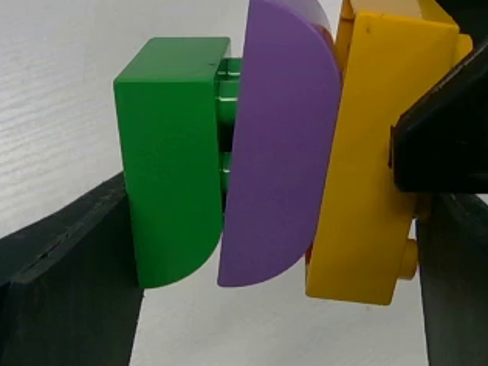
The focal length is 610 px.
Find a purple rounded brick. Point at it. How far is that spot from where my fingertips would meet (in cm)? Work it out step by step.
Where the fingertips would meet: at (278, 181), depth ≈ 14.9 cm
Purple rounded brick: at (292, 78), depth ≈ 11.1 cm
Forward = object depth - fingertip depth = 11.1 - 14.9 = -3.8 cm
Right of the fingertips ≈ 0.4 cm
Down from the fingertips ≈ -2.3 cm
Total distance = sqrt(forward^2 + right^2 + down^2) = sqrt((-3.8)^2 + 0.4^2 + (-2.3)^2) = 4.5 cm
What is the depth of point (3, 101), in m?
0.290
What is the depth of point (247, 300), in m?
0.304
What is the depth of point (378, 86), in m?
0.111
